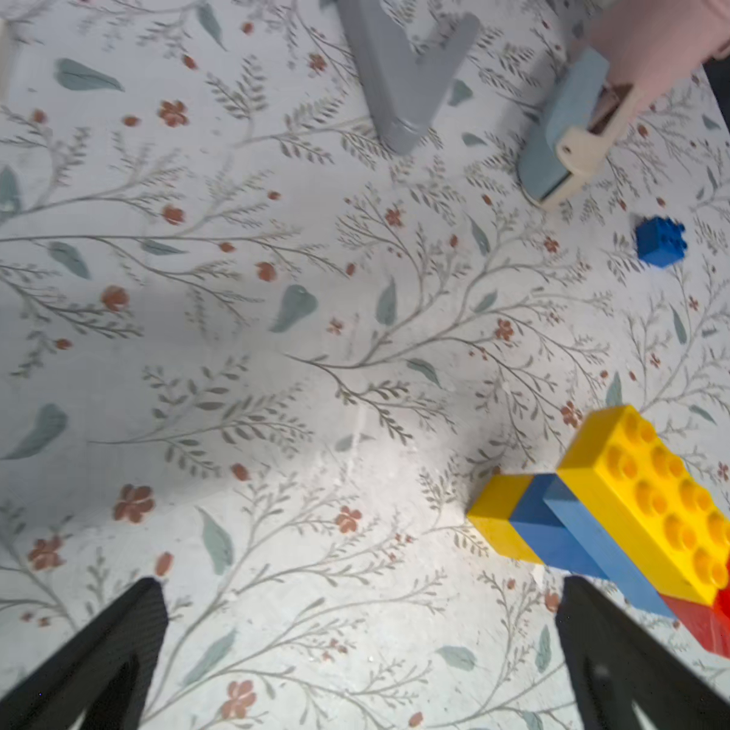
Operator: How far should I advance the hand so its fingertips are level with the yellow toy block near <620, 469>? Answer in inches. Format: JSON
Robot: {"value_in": 2.0}
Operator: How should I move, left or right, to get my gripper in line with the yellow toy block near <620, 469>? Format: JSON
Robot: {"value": "right"}
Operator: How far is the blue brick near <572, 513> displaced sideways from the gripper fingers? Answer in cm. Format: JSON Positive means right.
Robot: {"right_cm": 8.7}
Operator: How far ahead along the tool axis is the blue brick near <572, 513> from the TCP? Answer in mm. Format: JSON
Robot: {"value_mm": 61}
